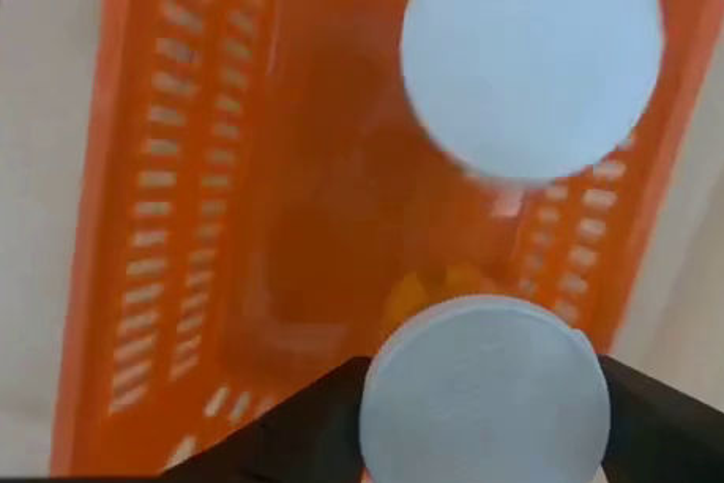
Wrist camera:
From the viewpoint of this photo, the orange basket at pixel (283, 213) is 157 mm away.
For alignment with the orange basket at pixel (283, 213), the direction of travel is left.
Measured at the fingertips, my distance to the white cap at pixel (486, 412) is 20 mm.
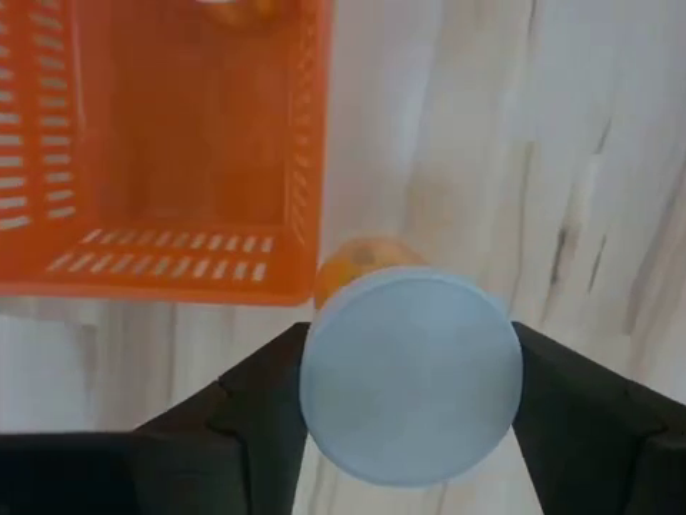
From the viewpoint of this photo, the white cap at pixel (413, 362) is 88 mm away.
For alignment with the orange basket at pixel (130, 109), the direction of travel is left.
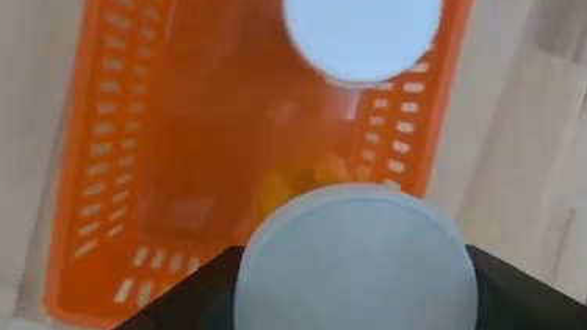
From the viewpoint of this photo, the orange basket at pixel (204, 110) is 209 mm away.
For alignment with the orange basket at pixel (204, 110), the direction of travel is left.
